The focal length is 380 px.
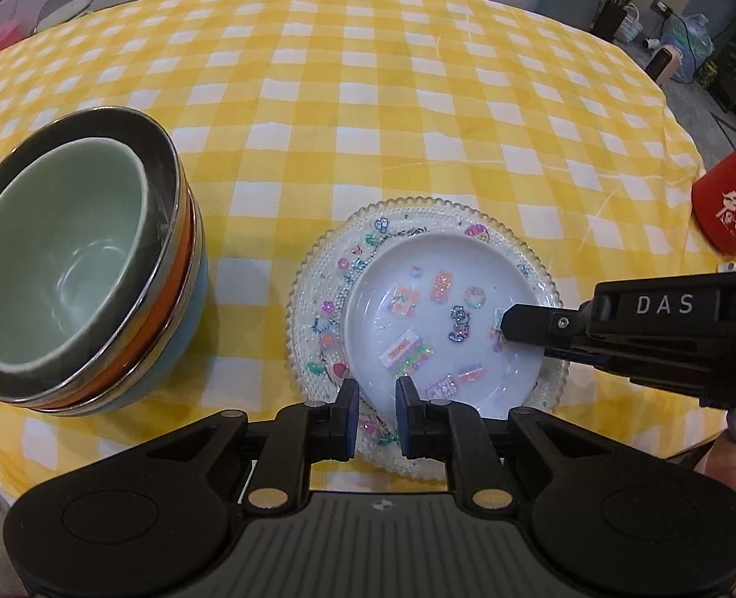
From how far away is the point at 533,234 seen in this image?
9.30 inches

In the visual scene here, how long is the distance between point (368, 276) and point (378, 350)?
35 mm

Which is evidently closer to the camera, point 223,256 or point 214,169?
point 223,256

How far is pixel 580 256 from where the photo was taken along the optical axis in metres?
0.235

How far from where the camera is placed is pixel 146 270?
103 millimetres

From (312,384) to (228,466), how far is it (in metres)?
0.092

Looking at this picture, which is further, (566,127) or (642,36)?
(642,36)

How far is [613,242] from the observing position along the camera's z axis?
0.805ft

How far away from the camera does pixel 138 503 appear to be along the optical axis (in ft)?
0.170

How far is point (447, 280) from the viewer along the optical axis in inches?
7.25

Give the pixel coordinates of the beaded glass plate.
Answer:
(323, 282)

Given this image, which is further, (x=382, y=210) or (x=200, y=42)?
(x=200, y=42)

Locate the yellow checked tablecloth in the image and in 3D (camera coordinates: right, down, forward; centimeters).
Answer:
(405, 108), at (2.8, -14.8, 27.0)

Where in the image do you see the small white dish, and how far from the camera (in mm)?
[444, 318], 178 mm

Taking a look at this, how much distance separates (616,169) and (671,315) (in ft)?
0.931

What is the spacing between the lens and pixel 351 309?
0.176m

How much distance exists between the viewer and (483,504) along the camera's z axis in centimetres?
5.6

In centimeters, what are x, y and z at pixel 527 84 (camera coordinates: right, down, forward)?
(15.6, -21.3, 31.3)

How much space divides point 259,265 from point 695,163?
48.7cm

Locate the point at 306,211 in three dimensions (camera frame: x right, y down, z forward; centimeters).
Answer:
(-3.7, -5.2, 22.2)
